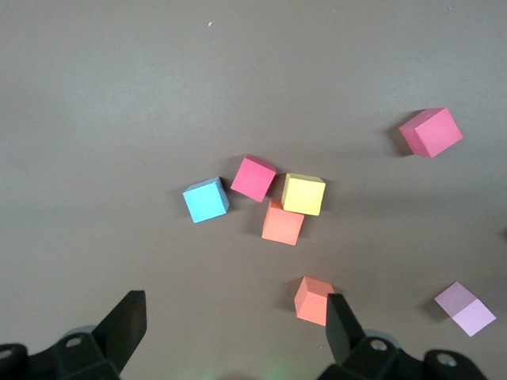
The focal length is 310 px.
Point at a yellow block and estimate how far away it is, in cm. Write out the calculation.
Position in the image: (303, 190)
Opposite edges: (283, 190), (322, 197)
Apparent size = √((322 - 283)² + (197 - 190)²) = 40 px
True size ≈ 6.9 cm
Depth = focal length · true size / apparent size = 310 · 6.9 / 40 = 53.5 cm
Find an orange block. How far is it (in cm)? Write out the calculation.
Position in the image: (282, 225)
Opposite edges: (265, 218), (300, 228)
Apparent size = √((300 - 265)² + (228 - 218)²) = 36 px
True size ≈ 6.4 cm
Depth = focal length · true size / apparent size = 310 · 6.4 / 36 = 55.1 cm
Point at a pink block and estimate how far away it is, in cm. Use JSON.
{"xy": [432, 131], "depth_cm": 50.5}
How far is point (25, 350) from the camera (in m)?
0.109
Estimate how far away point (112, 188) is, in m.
0.600
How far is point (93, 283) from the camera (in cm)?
64.8
